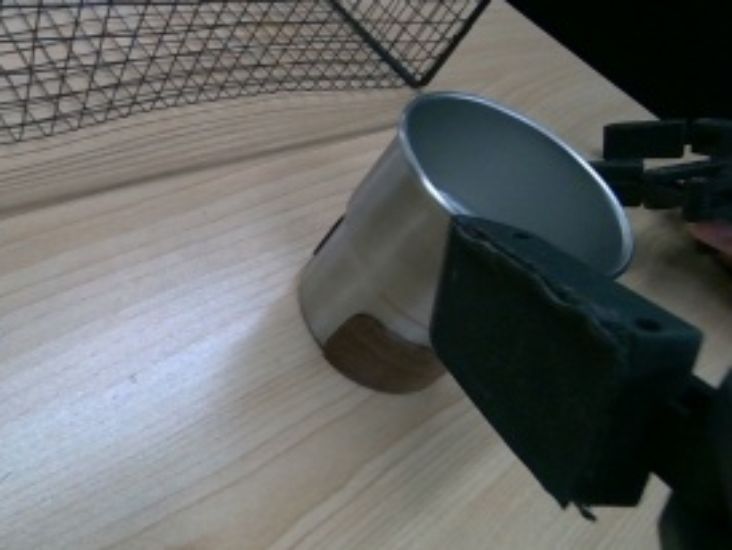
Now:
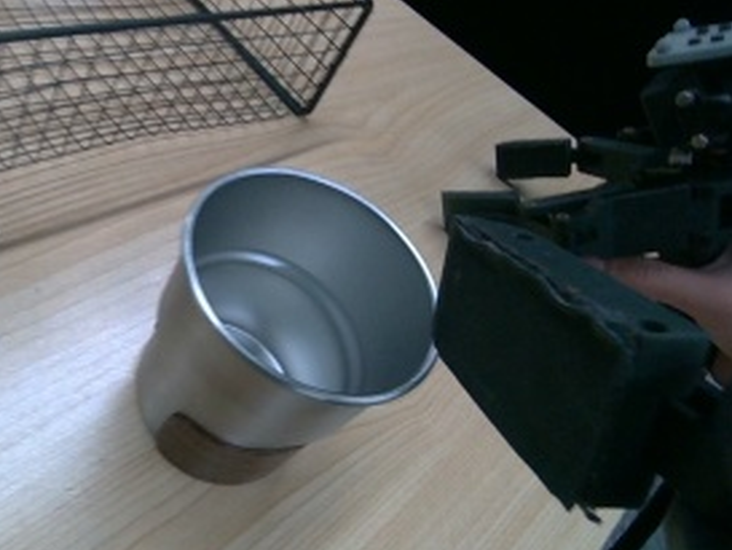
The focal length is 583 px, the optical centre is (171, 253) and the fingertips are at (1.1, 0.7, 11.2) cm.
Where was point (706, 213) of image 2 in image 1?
out of view
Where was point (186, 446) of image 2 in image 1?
[362, 347]
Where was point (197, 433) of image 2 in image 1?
[378, 331]
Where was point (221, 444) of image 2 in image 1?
[401, 341]
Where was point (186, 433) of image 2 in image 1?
[366, 332]
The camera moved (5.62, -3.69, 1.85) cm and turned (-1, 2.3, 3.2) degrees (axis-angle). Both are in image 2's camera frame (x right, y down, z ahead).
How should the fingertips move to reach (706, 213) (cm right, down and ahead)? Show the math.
In image 1: out of view, so can't triangulate
Estimated depth ≈ 24.3 cm
Right of the camera ≈ 22.6 cm
Down from the camera ≈ -1.7 cm
Offset = (right, down, depth) − fingertips = (22.6, -1.7, 24.3) − (1.1, 0.7, 11.2) = (21.5, -2.4, 13.1) cm
Would closing now pinch that exact spot? no
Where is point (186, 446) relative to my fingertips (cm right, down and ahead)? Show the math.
In image 1: (362, 347)
Lens distortion: small
Without the rotation = (362, 347) rotated by (1, -2.3, -3.2) degrees = (341, 326)
Parallax in x = 341 − 186 = 155 px
Pixels from centre = 341 − 171 = 170 px
Depth = (focal length × move right − pixels from centre × move ahead) ÷ parallax = (583 × 5.62 − 170 × 1.85) ÷ 155 = (3276.46 − 314.5) ÷ 155 = 2961.96 ÷ 155 = 19.1 cm
Right of the camera = (x − centre x) × depth ÷ focal length = (186 − 171) × 19.1 ÷ 583 = 0.5 cm
Down from the camera = (y − centre y) × depth ÷ focal length = (446 − 253) × 19.1 ÷ 583 = 6.3 cm
Offset = (right, down, depth) − fingertips = (0.5, 6.3, 19.1) − (1.1, 0.7, 11.2) = (-0.6, 5.6, 7.9) cm
Would closing now pinch that exact spot? no
